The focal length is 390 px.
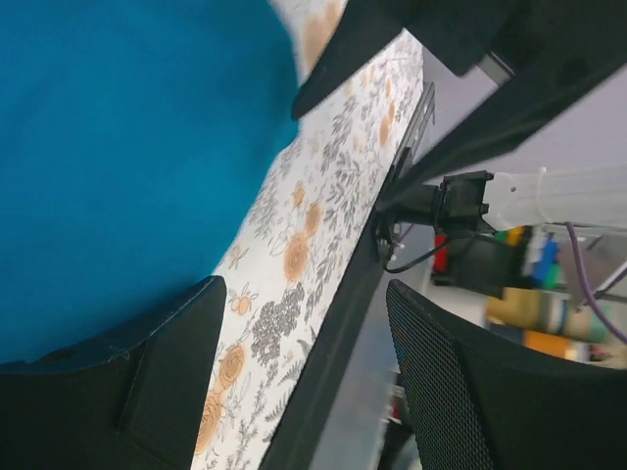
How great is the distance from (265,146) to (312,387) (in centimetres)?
29.4

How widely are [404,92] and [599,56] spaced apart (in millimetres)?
485

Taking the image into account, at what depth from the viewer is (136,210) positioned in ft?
0.483

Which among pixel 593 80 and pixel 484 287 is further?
pixel 484 287

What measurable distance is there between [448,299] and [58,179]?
2.920 meters

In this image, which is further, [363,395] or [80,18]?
[363,395]

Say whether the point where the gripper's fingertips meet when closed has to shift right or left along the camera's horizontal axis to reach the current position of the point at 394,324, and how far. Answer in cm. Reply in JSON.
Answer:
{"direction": "right", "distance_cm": 3.2}

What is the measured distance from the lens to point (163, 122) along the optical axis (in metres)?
0.149

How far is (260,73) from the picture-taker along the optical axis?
190 mm

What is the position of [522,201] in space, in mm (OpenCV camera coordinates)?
(261, -45, 459)

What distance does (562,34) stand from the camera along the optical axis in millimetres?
119

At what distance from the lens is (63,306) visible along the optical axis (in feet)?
0.429

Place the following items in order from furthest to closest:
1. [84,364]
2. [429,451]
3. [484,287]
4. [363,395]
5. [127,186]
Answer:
1. [484,287]
2. [363,395]
3. [127,186]
4. [429,451]
5. [84,364]

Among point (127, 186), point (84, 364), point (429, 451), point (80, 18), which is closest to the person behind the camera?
point (84, 364)

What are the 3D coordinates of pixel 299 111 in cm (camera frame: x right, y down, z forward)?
(-0.3, -5.7, 17.3)

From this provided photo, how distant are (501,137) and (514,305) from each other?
2.844 metres

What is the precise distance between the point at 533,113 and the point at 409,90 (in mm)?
501

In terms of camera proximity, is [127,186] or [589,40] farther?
[127,186]

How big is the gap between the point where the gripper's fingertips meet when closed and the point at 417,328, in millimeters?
55

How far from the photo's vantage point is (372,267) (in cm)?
55.3

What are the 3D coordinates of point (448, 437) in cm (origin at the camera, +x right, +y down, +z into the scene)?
(3.1, 4.3, 8.3)

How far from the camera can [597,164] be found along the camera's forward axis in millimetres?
676

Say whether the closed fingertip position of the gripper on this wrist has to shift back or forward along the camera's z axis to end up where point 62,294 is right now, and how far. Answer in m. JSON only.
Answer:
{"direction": "back", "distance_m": 0.020}

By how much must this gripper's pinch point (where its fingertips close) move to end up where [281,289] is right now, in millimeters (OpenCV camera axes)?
(-19, 24, 169)

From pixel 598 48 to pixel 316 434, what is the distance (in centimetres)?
44.6

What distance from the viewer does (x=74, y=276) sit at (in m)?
0.132

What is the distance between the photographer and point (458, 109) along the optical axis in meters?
0.751
